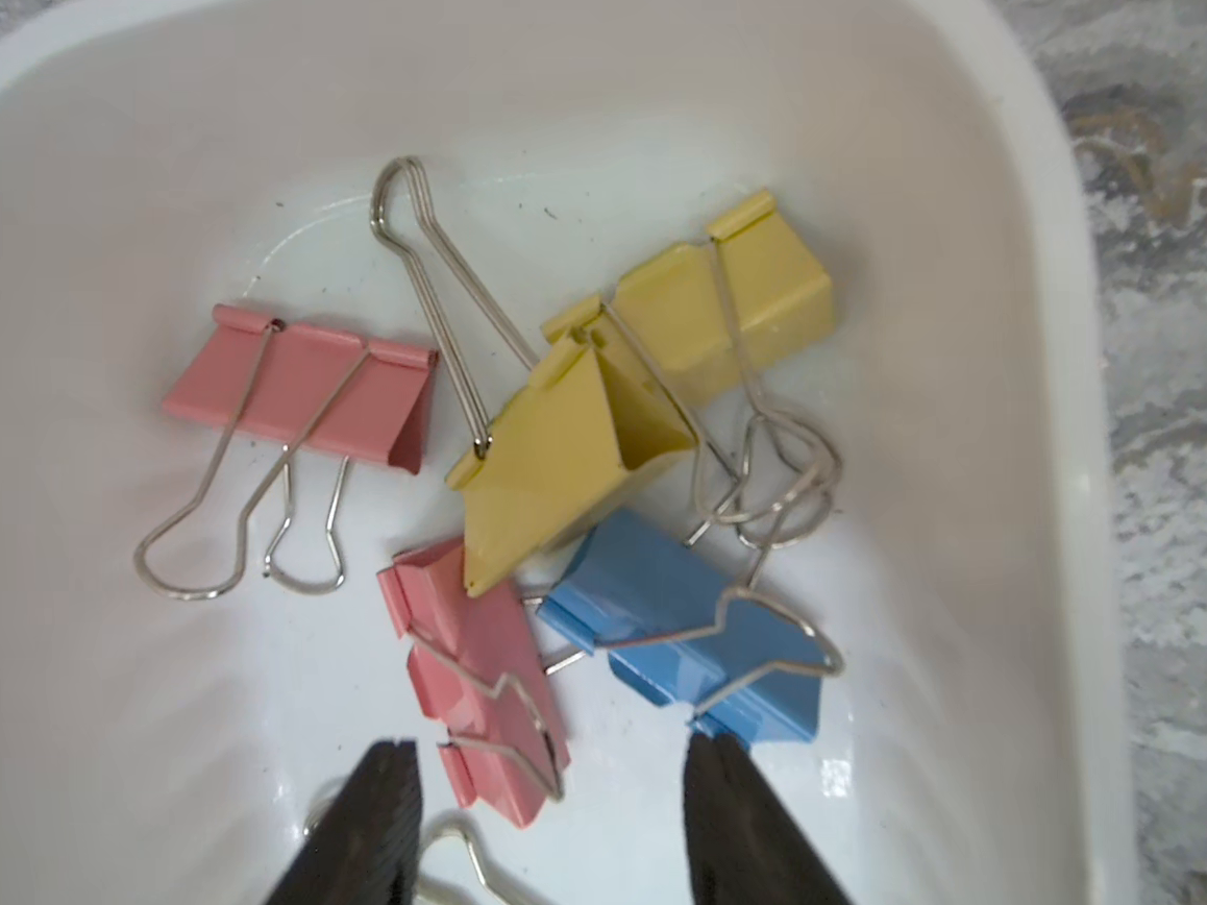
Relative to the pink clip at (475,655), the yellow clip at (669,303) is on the right in the image.
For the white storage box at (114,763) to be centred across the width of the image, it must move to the right.
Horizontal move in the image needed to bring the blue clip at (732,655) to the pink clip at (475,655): left.
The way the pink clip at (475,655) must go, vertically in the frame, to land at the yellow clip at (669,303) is up.
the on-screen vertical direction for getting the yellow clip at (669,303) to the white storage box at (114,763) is down
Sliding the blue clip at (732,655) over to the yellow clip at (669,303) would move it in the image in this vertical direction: up.
